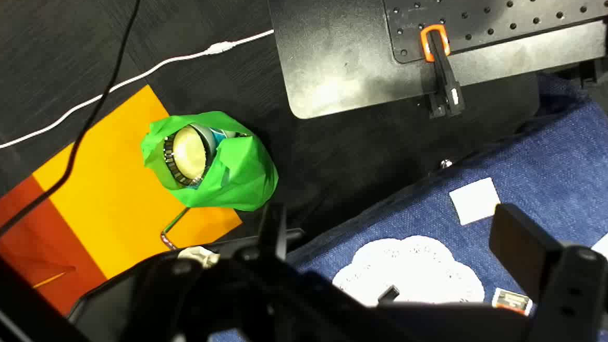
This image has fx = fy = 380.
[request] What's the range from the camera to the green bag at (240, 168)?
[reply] 1.08 m
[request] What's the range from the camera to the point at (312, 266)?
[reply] 0.63 m
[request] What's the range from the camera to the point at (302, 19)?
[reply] 0.49 m
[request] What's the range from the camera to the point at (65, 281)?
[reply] 1.55 m
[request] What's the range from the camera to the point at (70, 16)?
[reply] 1.37 m
